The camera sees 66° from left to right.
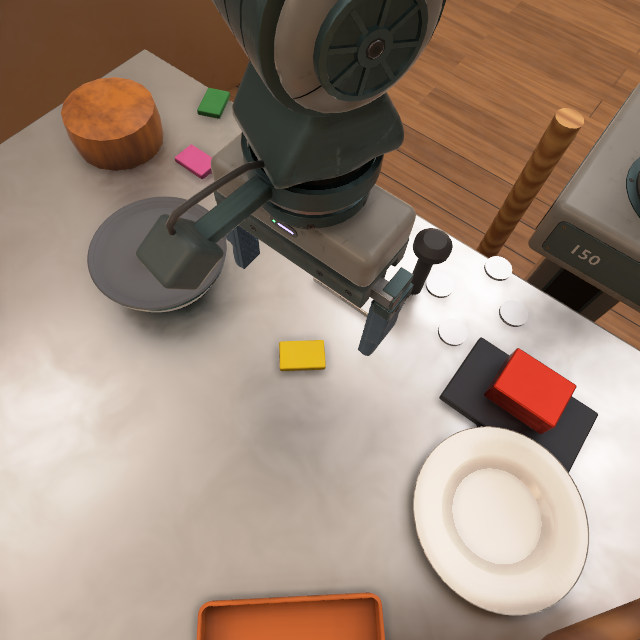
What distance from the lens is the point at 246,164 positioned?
0.209 m

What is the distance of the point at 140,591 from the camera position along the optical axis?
39.3 cm

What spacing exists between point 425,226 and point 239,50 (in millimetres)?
1623

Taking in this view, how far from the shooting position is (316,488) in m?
0.435

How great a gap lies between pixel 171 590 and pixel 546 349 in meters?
0.415

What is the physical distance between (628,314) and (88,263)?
162.7 centimetres

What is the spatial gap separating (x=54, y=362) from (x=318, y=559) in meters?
0.307

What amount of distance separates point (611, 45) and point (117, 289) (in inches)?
100.71

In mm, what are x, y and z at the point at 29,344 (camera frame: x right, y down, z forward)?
(-284, 24, 482)

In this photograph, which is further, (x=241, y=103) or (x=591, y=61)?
(x=591, y=61)

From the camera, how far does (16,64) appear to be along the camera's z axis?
4.015 feet

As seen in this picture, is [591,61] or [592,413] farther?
[591,61]

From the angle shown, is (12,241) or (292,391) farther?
(12,241)

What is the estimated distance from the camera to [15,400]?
1.498ft

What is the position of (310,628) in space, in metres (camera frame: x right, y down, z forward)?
(-0.007, 0.242, 0.385)

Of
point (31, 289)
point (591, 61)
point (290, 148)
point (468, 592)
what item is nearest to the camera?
point (290, 148)

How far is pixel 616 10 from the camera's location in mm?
2303

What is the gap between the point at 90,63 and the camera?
138.5 centimetres

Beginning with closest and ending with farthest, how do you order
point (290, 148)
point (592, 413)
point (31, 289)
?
1. point (290, 148)
2. point (592, 413)
3. point (31, 289)

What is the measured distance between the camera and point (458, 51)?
83.12 inches

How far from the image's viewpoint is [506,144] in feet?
6.160

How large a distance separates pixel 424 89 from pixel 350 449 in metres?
1.908

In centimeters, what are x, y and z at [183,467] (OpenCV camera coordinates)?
(-12.1, 13.1, 43.8)
